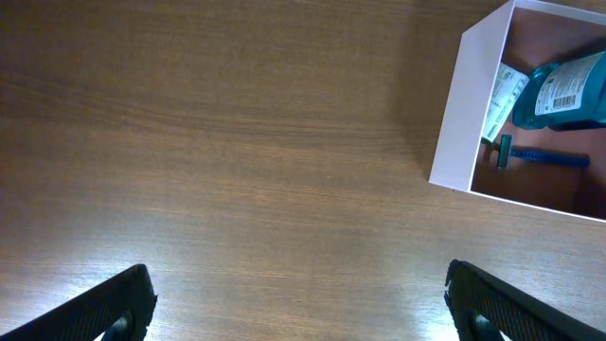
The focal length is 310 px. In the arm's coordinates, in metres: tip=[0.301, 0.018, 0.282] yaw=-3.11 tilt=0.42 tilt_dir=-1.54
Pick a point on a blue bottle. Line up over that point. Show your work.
Blue bottle: at (561, 103)
Spot straight below the gripper: (302, 189)
Offset right in the picture ≈ 0.262 m
Offset up in the picture ≈ 0.099 m
Picture right, in the arm's axes = (cos(yaw), sin(yaw)) = (cos(-3.11), sin(-3.11)) = (-1.000, -0.032)
Picture up, in the arm's axes = (-sin(yaw), cos(yaw)) = (0.032, -1.000)
Move = offset right × picture right + offset up × picture up = 0.262 × (-1.000, -0.032) + 0.099 × (0.032, -1.000) = (-0.259, -0.107) m
Goal = tip + move = (0.301, 0.018) + (-0.259, -0.107) = (0.042, -0.089) m
Distance to move = √((-0.259)² + (-0.107)²) = 0.280 m
Lined up to begin with (within 0.02 m)? 0.280 ≥ 0.02, so no
